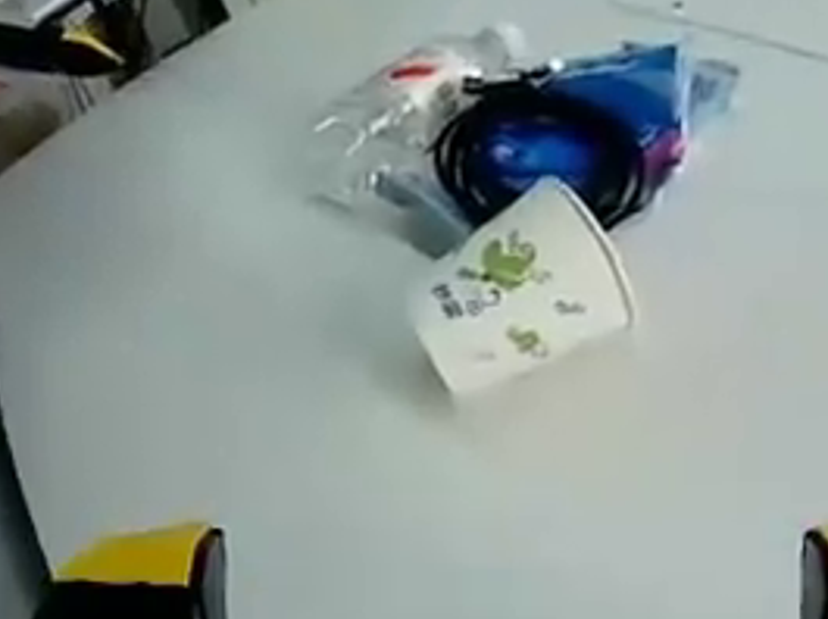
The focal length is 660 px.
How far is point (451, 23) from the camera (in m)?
0.587
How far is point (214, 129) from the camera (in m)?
0.533
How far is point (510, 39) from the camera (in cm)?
45.5
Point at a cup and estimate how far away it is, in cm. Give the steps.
Pixel: (535, 286)
Edge pixels: (419, 337), (612, 240)
Apparent size = √((612 − 419)² + (337 − 240)²) = 216 px
Actual size ≈ 8.3 cm
Distance = focal length × actual size / apparent size = 660 × 8.3 / 216 = 25.4 cm
